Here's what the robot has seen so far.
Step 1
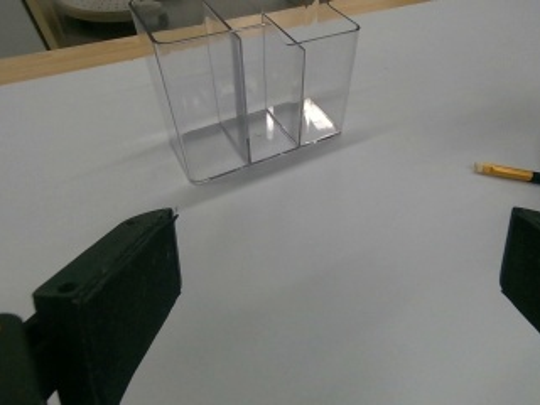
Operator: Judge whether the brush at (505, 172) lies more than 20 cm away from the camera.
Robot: yes
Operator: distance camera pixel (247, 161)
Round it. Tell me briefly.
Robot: The camera is separated from pixel (247, 161) by 27 cm.
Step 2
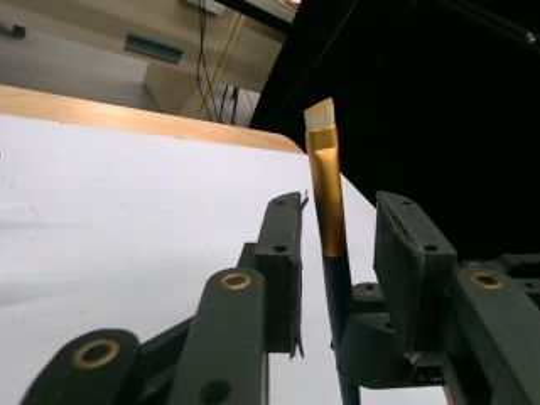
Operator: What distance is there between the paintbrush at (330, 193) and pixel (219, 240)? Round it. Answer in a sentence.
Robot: Going straight from the paintbrush at (330, 193) to pixel (219, 240) covers 24 cm.
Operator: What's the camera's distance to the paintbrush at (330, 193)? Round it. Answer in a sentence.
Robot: From the viewpoint of this photo, the paintbrush at (330, 193) is 10 cm away.
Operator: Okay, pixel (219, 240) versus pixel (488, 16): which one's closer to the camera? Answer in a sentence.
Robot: Comparing pixel (219, 240) and pixel (488, 16), the smaller distance from the camera belongs to pixel (219, 240).
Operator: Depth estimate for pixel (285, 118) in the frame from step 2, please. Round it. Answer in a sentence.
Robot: The camera is separated from pixel (285, 118) in the frame from step 2 by 150 cm.
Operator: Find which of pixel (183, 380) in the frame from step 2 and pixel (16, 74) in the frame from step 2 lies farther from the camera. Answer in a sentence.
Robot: For pixel (183, 380) in the frame from step 2 versus pixel (16, 74) in the frame from step 2, the deeper object is pixel (16, 74) in the frame from step 2.
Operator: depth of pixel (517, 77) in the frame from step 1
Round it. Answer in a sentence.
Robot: Relative to the camera, pixel (517, 77) in the frame from step 1 sits at a depth of 35 cm.
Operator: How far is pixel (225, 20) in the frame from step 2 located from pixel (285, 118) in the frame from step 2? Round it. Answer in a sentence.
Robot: Measured in 3D, the distance from pixel (225, 20) in the frame from step 2 to pixel (285, 118) in the frame from step 2 is 45 cm.
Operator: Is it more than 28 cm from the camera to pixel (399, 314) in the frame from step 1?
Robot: no
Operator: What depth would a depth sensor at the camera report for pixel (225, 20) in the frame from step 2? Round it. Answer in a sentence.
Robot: The camera is separated from pixel (225, 20) in the frame from step 2 by 146 cm.
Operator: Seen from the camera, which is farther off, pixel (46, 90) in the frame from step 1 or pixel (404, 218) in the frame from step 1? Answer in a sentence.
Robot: Out of pixel (46, 90) in the frame from step 1 and pixel (404, 218) in the frame from step 1, the one further from the camera is pixel (46, 90) in the frame from step 1.
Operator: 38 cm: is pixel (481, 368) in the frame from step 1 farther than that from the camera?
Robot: no
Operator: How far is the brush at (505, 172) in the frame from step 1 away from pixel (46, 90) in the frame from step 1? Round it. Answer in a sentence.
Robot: A straight line from the brush at (505, 172) in the frame from step 1 to pixel (46, 90) in the frame from step 1 would be 39 cm long.
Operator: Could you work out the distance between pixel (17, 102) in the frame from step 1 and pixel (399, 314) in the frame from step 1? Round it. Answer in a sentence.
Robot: In the real scene, pixel (17, 102) in the frame from step 1 and pixel (399, 314) in the frame from step 1 are separated by 35 cm, point to point.
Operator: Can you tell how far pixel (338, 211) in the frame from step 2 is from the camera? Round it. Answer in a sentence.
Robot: The camera sees pixel (338, 211) in the frame from step 2 at a depth of 10 cm.
